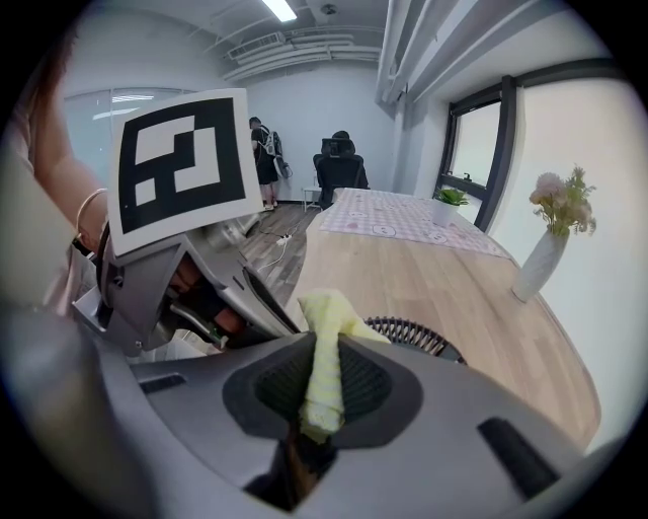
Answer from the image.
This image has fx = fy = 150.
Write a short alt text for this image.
Wide-angle view of a gripper with a yellow cloth beside a light wooden table.

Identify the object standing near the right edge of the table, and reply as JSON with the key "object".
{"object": "white vase with flowers"}

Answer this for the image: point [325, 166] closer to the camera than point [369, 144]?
Yes

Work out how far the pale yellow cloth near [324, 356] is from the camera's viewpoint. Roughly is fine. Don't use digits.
Nine centimetres

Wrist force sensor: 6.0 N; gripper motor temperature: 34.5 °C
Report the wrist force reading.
6.0 N

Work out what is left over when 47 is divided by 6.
Dividing 47 by 6 leaves a remainder of 5.

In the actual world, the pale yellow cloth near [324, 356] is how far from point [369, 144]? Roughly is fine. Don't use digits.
Three hundred nine centimetres

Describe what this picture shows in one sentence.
A fisheye view over a gripper holding a pale yellow cloth above a wooden table in an office-like room, with people in the background.

